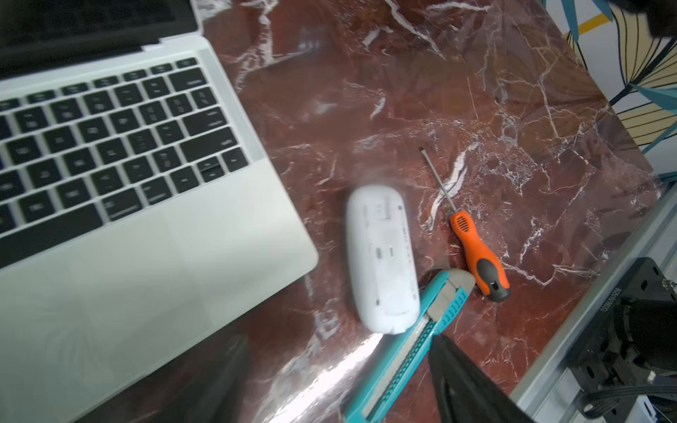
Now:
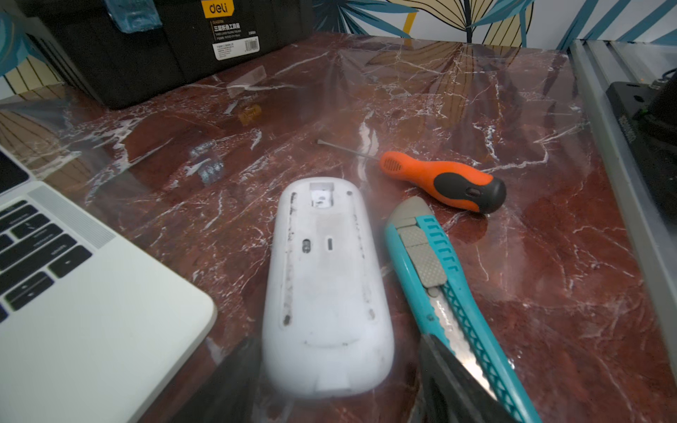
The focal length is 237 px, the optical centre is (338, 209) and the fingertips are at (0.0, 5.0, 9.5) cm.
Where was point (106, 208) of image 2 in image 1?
[251, 107]
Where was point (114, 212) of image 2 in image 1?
[258, 118]
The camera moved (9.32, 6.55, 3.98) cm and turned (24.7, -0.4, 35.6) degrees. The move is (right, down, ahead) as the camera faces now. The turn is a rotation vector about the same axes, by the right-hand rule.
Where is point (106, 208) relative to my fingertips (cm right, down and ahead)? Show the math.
In image 1: (251, 107)
Lens distortion: small
Without the rotation = (251, 107) rotated by (-24.7, 0.4, -35.6) degrees = (245, 274)
Parallax in x = 245 - 106 = 139 px
Pixels from centre = 245 - 338 = -93 px
Depth = (focal length · move right - pixels from centre · move ahead) / parallax = (237 · 9.32 - (-93) · 3.98) / 139 = (2208.84 - (-370.14)) / 139 = 2578.98 / 139 = 18.6 cm
Right of the camera = (x - centre x) · depth / focal length = (106 - 338) · 18.6 / 237 = -18.2 cm
Down from the camera = (y - centre y) · depth / focal length = (208 - 209) · 18.6 / 237 = -0.1 cm
Offset = (right, down, depth) - fingertips = (-18.2, -0.1, 18.6) - (0.0, 5.0, 9.5) = (-18.2, -5.1, 9.1) cm
Would the fingertips close on that exact spot? no
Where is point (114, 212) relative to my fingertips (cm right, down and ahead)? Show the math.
In image 1: (258, 118)
Lens distortion: small
Without the rotation = (258, 118) rotated by (-24.7, 0.4, -35.6) degrees = (255, 279)
Parallax in x = 255 - 114 = 141 px
Pixels from centre = 255 - 338 = -83 px
Depth = (focal length · move right - pixels from centre · move ahead) / parallax = (237 · 9.32 - (-83) · 3.98) / 141 = (2208.84 - (-330.34)) / 141 = 2539.18 / 141 = 18.0 cm
Right of the camera = (x - centre x) · depth / focal length = (114 - 338) · 18.0 / 237 = -17.0 cm
Down from the camera = (y - centre y) · depth / focal length = (212 - 209) · 18.0 / 237 = 0.2 cm
Offset = (right, down, depth) - fingertips = (-17.0, 0.2, 18.0) - (0.0, 5.0, 9.5) = (-17.0, -4.8, 8.5) cm
Would the fingertips close on that exact spot? no
